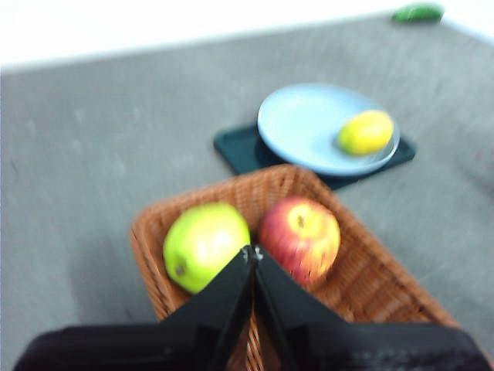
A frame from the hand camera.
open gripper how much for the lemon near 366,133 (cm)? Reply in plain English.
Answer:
Edge to edge, the lemon near 366,133 spans 7.6 centimetres.
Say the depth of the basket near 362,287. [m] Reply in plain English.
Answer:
Looking through the camera, the basket near 362,287 is about 0.315 metres away.
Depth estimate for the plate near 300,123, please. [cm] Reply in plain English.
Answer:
The plate near 300,123 is at a depth of 55.6 centimetres.
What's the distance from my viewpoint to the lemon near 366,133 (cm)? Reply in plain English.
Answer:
From the viewpoint of this photo, the lemon near 366,133 is 46.7 centimetres away.
